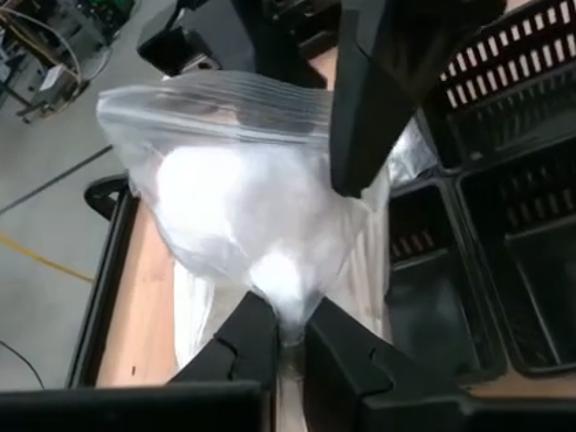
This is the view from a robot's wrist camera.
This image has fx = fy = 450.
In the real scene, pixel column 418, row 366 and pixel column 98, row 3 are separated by 5.02 m, point to point.
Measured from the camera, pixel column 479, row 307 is 0.20 m away.
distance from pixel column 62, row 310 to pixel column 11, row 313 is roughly 0.51 m
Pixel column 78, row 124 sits 3.48 m from the camera.
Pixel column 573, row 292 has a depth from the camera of 0.24 m.
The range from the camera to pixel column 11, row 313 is 2.33 m.
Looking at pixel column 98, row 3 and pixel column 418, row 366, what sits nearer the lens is pixel column 418, row 366.
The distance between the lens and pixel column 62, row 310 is 2.07 m.
